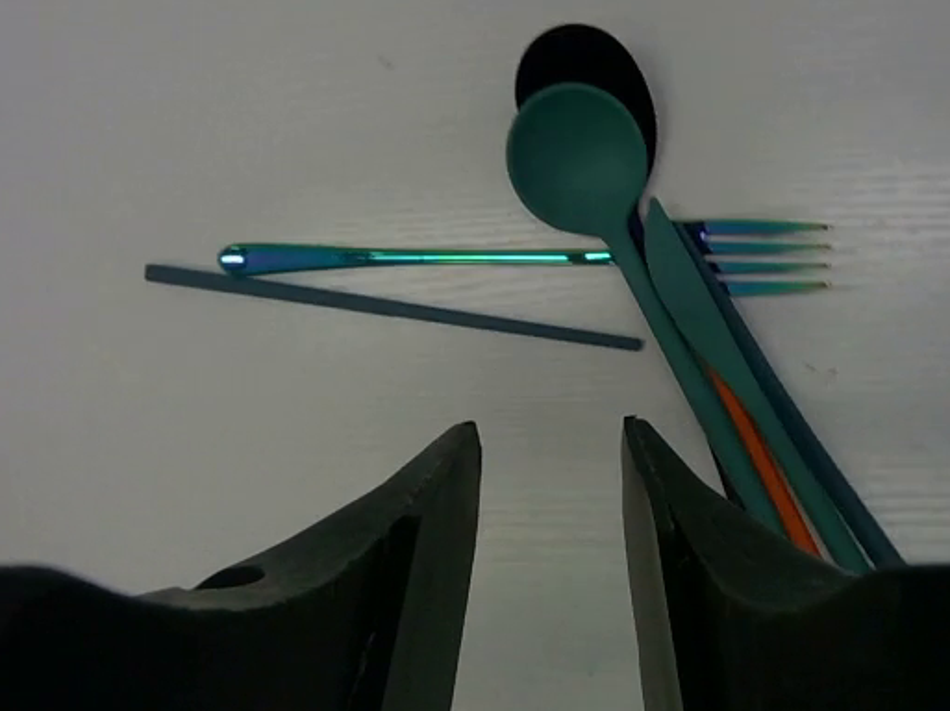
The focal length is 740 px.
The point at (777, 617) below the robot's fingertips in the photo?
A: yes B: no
A
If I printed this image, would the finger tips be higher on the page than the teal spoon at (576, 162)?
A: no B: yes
A
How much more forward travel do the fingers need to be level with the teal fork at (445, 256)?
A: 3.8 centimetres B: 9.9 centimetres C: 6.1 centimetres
B
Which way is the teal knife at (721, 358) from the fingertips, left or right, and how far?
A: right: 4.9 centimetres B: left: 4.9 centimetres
A
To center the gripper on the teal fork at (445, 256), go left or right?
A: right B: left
B
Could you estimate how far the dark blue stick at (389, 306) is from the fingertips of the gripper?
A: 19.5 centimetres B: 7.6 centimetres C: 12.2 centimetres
C
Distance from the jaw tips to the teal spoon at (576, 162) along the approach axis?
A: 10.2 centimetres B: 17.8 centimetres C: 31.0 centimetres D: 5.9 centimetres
A
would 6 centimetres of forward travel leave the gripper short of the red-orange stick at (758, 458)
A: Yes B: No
B
